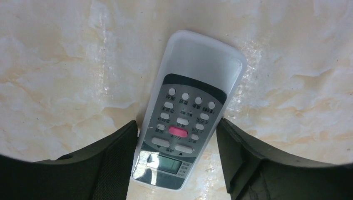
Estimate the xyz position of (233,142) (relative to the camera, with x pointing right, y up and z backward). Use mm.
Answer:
(30, -24, -102)

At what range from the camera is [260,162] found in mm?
69

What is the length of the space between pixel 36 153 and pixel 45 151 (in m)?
0.010

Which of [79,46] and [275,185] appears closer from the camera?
[275,185]

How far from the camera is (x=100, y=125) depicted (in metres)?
0.154

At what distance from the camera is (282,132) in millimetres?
155

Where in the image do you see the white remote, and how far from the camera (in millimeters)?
(189,96), 122 millimeters

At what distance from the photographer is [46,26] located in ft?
0.398

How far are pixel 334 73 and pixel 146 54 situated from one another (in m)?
0.139

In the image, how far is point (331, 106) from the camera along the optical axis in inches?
5.65

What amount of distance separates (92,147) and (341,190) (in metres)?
0.087

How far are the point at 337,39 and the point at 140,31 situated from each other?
0.135 meters

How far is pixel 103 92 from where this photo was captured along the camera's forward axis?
141mm

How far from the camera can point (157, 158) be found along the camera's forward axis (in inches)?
5.77

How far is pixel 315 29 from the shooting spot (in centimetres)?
12.0

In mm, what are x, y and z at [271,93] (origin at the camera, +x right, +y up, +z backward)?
(72, 5, -140)

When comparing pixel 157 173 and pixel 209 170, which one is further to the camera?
pixel 209 170

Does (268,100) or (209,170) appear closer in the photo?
(268,100)
